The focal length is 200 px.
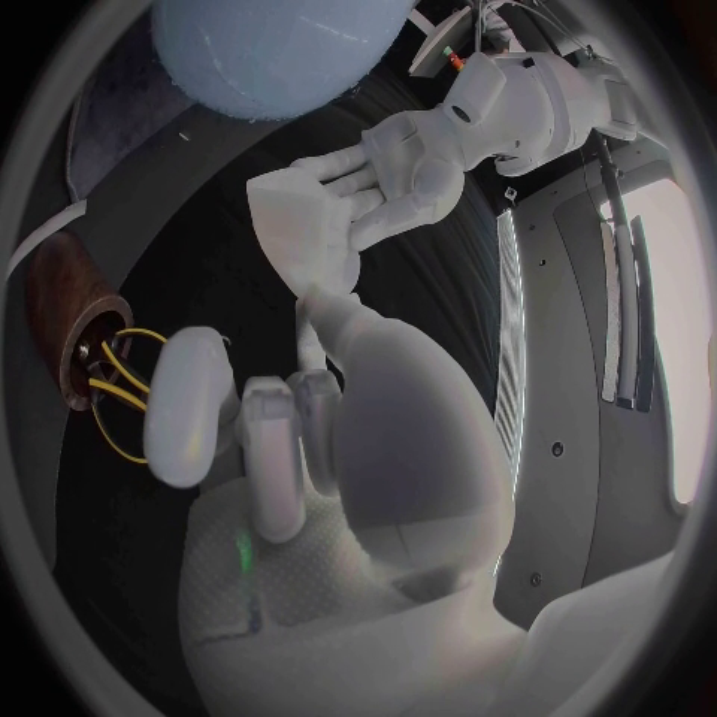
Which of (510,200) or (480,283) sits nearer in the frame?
(480,283)

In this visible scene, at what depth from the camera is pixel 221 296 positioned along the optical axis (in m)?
0.49

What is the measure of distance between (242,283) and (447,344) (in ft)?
3.21

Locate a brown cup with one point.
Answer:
(60, 336)

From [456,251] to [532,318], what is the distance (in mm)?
892

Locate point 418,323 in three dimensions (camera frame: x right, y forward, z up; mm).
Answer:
(312, 917, 132)

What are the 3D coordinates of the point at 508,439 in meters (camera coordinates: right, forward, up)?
(1.052, 1.078, -0.444)

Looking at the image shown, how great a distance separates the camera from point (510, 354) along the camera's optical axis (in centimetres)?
135.2

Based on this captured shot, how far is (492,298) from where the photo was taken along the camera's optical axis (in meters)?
1.53

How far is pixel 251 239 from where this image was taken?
55.0 centimetres

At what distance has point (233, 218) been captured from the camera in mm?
522

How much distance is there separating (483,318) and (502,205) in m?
2.10

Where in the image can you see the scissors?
(127,392)

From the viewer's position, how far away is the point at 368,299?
30.47 inches

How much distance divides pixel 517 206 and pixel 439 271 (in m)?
2.49

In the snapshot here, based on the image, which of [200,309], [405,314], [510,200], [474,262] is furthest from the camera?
[510,200]

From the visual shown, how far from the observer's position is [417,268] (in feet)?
3.18

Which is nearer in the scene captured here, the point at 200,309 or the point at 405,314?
the point at 200,309

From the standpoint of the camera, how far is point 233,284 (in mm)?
512
